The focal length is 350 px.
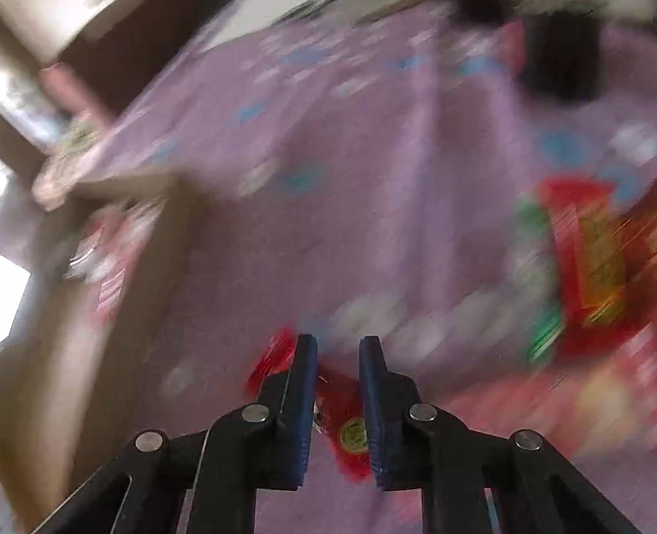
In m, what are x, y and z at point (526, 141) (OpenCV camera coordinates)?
(0.101, -0.064, 0.152)

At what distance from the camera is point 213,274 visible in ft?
0.63

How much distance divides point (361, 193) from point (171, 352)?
13.5cm

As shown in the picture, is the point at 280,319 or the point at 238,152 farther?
the point at 238,152

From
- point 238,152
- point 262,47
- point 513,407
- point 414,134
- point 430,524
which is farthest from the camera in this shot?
point 262,47

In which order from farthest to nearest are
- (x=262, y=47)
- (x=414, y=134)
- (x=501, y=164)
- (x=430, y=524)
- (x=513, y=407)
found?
(x=262, y=47) > (x=414, y=134) > (x=501, y=164) > (x=513, y=407) > (x=430, y=524)

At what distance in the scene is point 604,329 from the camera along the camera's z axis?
3.76 inches

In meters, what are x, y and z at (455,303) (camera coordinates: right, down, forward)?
(0.051, 0.015, 0.134)

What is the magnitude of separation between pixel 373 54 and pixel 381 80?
0.04 m

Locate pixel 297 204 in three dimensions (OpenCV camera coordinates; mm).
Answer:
(-17, -34, 190)

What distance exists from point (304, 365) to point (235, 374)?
0.07 meters

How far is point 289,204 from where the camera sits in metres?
0.19

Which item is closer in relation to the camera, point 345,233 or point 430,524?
point 430,524

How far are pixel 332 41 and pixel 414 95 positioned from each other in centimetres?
13.2

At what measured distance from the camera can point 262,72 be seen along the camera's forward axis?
0.29m

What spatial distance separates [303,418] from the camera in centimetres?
8.0

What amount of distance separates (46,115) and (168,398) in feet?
11.04

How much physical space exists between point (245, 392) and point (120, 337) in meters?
0.08

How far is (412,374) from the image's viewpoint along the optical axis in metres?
0.13

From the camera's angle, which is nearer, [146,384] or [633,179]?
[633,179]

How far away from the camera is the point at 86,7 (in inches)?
57.92

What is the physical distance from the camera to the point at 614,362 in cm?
9.1

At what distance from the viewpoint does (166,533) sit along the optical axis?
0.05m
